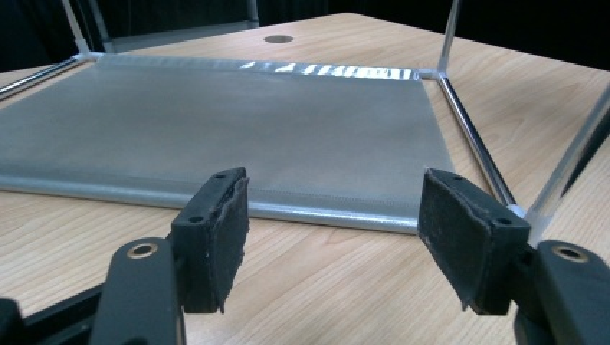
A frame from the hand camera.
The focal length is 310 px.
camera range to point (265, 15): 2.09 metres
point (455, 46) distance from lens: 0.50 metres
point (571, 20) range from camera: 0.75 metres
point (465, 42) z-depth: 0.52 metres
